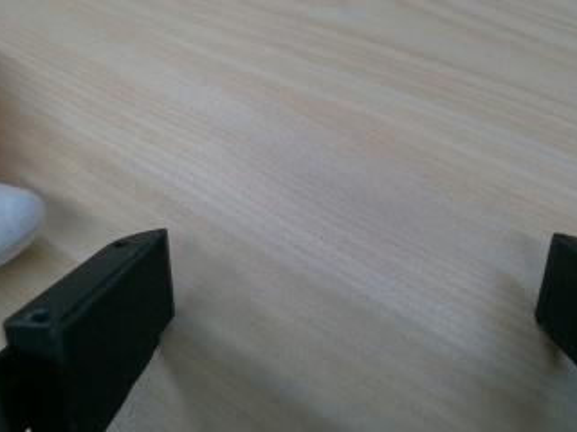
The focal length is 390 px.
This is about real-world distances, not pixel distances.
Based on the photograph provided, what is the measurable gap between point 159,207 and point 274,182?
3.4 cm

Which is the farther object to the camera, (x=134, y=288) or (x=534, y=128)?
(x=534, y=128)

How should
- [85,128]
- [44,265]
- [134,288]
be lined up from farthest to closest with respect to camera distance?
[85,128], [44,265], [134,288]

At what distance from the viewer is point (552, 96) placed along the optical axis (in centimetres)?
12.4

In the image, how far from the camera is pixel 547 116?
4.76 inches

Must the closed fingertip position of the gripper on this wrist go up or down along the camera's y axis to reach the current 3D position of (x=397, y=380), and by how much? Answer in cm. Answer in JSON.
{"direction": "down", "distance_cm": 3.2}

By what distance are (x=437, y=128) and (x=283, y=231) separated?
0.059 meters

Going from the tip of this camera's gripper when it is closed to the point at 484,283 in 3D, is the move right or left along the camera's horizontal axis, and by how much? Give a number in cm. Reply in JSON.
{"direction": "right", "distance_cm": 3.4}

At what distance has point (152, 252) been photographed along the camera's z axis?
0.253 ft

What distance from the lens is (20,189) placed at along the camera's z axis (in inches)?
3.78

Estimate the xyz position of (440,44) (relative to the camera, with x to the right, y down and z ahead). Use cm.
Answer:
(5.6, -6.3, 13.9)

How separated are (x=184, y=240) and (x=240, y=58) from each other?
7.1 centimetres

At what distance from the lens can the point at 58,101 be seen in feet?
0.445

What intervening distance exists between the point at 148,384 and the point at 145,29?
126 mm

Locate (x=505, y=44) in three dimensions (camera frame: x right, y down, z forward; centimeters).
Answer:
(7.9, -6.3, 13.7)

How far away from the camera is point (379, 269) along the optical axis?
0.101 meters

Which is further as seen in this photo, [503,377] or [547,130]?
[547,130]

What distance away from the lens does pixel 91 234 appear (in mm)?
112

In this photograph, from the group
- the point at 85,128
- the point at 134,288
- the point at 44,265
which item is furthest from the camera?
the point at 85,128

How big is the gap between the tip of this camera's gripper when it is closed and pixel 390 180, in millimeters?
22

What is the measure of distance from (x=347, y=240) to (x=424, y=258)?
21mm

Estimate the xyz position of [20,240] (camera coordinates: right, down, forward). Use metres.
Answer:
(-0.061, 0.006, 0.094)

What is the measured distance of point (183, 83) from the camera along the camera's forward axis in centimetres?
13.6

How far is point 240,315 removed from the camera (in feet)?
0.323

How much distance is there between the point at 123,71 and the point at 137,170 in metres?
0.044

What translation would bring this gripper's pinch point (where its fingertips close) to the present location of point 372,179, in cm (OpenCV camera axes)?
(0.8, -1.7, 0.3)
